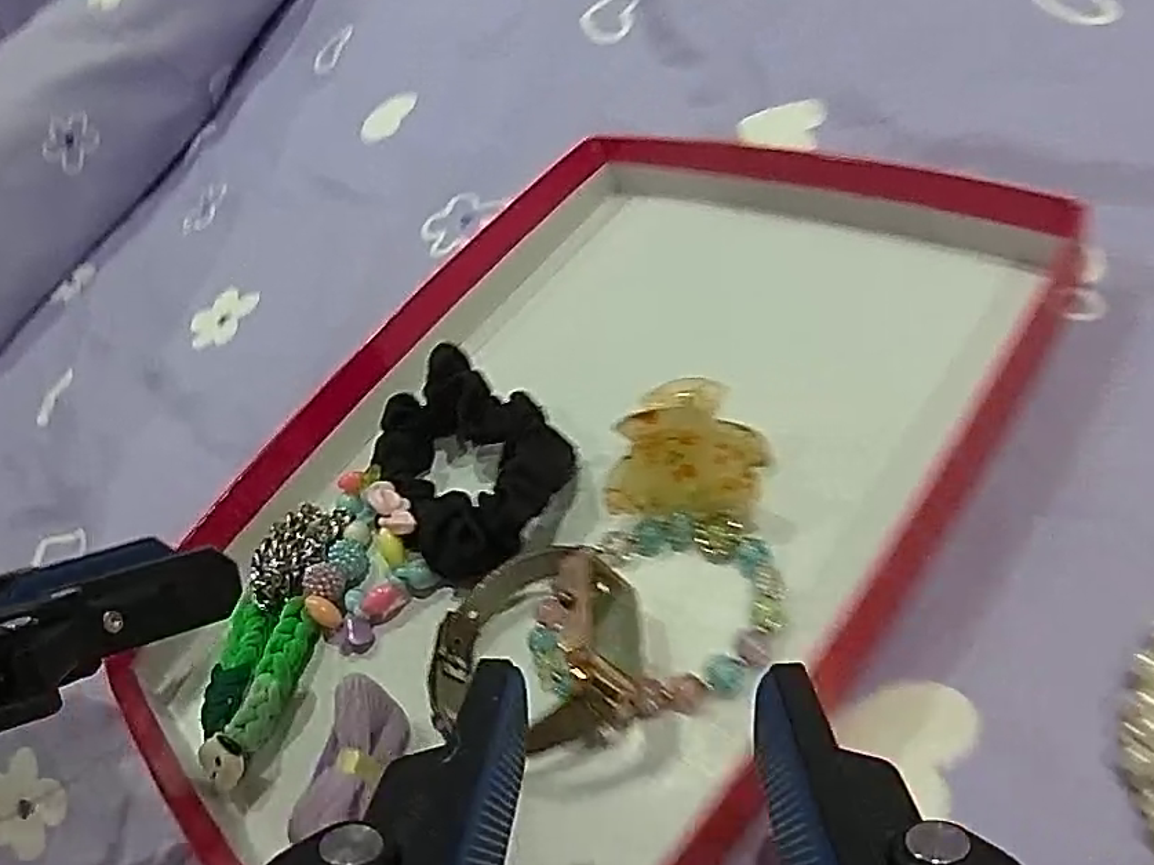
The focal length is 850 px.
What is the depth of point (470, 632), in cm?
23.1
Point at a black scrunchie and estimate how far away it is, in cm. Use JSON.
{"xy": [462, 537], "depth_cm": 23.9}
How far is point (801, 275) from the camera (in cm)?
28.2
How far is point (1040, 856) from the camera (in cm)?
14.4
